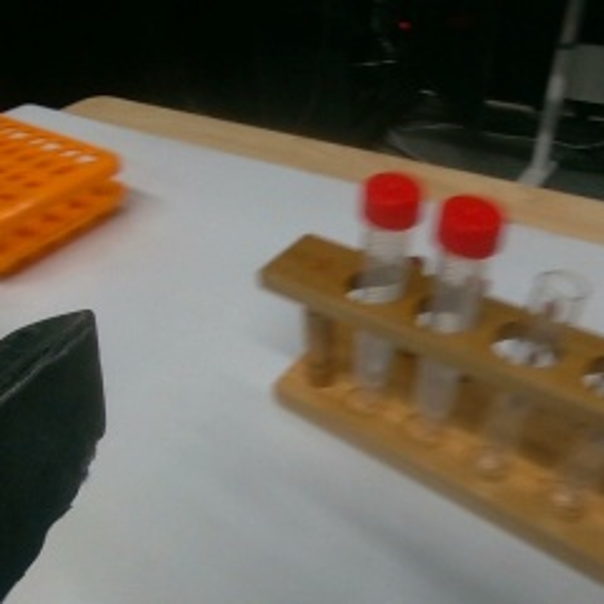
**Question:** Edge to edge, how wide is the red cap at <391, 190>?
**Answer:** 17 mm

